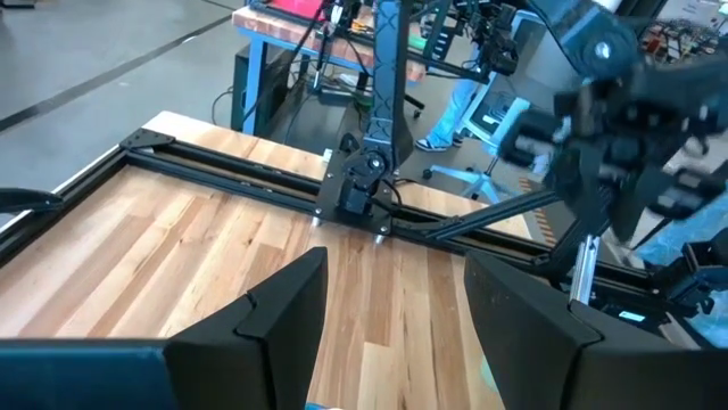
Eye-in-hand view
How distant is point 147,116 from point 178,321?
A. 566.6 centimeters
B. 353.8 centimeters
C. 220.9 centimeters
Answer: C. 220.9 centimeters
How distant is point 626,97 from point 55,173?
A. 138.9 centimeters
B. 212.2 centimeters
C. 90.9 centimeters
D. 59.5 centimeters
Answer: B. 212.2 centimeters
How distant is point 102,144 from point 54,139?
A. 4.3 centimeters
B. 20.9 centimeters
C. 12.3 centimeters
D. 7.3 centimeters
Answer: B. 20.9 centimeters
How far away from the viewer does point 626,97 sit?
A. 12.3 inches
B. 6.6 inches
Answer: A. 12.3 inches
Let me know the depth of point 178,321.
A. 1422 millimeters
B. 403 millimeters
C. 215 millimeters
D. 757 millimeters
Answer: B. 403 millimeters
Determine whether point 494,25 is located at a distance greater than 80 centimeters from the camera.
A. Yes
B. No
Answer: A. Yes
